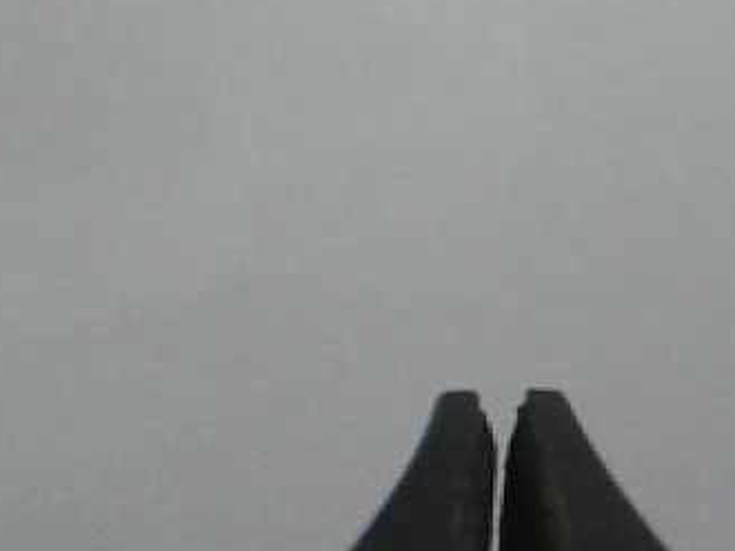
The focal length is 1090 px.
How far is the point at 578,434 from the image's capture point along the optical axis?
101mm

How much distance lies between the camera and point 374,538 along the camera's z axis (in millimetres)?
86

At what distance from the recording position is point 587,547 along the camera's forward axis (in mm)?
84

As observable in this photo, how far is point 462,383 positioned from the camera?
0.259 metres
